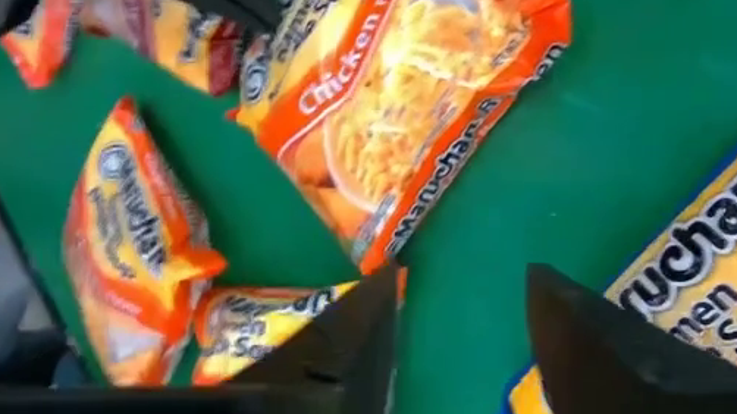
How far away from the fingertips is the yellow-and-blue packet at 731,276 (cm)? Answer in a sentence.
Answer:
The gap between the jaw tips and the yellow-and-blue packet at 731,276 is about 7.5 cm.
